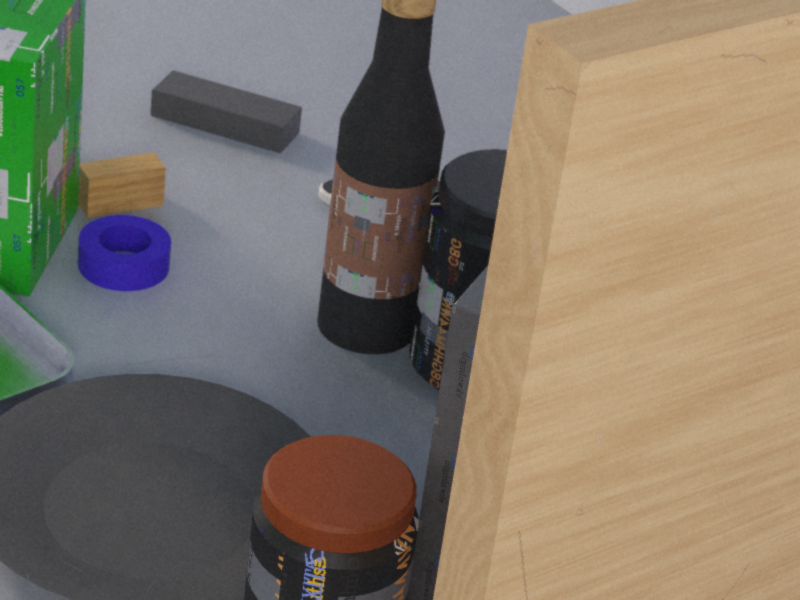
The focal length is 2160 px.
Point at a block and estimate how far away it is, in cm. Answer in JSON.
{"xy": [226, 111], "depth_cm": 145.2}
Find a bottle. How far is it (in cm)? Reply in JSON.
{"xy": [383, 189], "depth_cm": 121.0}
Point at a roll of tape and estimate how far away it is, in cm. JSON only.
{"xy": [124, 266], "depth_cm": 128.9}
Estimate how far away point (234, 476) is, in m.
1.159
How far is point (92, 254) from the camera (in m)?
1.293
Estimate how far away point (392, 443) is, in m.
1.206
